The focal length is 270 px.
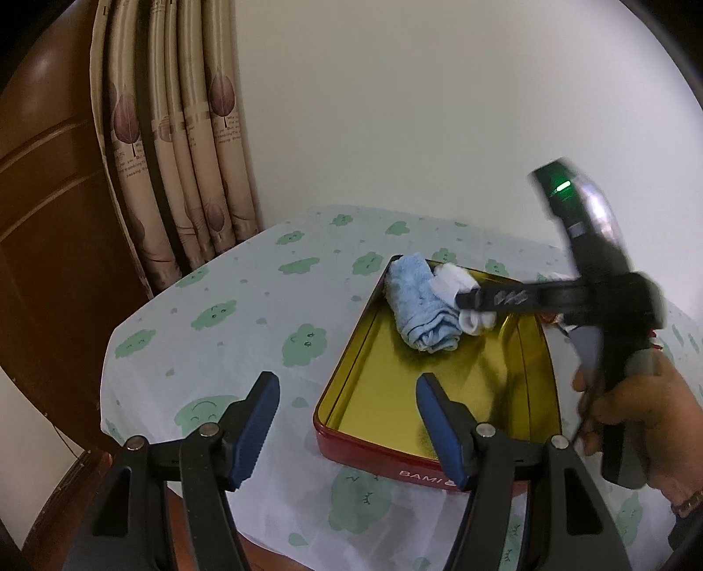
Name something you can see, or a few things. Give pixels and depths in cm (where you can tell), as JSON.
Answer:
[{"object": "plain pale wall", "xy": [418, 110], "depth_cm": 44.0}, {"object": "red tin", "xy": [387, 457], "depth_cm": 14.2}, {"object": "brown wooden door", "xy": [48, 211]}, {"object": "striped beige curtain", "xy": [185, 145], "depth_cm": 54.2}, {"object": "rolled blue towel", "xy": [422, 312], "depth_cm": 26.5}, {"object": "folded white towel", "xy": [457, 281], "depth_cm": 25.8}]

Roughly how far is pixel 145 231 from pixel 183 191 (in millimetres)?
156

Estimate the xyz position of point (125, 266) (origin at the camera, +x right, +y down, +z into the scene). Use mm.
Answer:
(-575, -93, 521)

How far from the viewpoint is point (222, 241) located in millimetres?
756

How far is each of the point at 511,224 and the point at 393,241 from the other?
0.905 ft

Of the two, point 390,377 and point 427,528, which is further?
point 390,377

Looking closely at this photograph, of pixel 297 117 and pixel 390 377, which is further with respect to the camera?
pixel 297 117

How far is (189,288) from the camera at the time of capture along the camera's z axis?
36.8 centimetres

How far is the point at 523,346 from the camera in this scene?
0.237 metres

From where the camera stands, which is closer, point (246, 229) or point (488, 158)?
point (488, 158)

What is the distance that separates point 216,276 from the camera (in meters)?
0.395

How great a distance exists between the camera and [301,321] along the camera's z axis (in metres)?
0.310

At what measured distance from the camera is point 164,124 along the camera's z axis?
454mm

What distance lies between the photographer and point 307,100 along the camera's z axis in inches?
20.69

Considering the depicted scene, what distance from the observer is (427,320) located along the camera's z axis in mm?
255

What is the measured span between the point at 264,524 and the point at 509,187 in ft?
2.083

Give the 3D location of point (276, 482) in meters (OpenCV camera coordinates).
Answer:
(-0.052, 0.133, 0.162)

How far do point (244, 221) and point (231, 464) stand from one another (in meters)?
0.840
